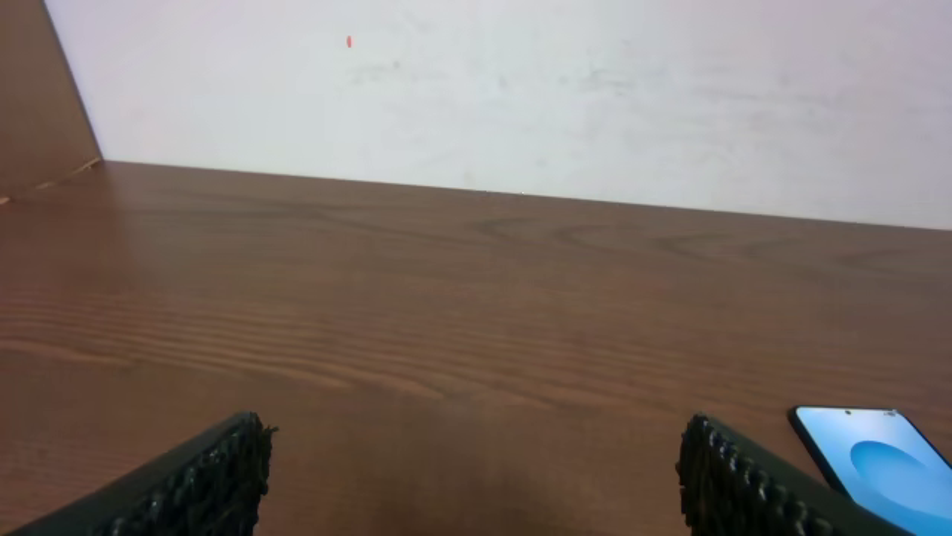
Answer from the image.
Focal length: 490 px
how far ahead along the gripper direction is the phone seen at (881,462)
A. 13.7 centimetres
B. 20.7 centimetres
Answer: A
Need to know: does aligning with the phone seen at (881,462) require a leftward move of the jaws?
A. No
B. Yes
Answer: A
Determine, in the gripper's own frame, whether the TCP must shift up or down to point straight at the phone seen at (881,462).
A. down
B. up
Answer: A
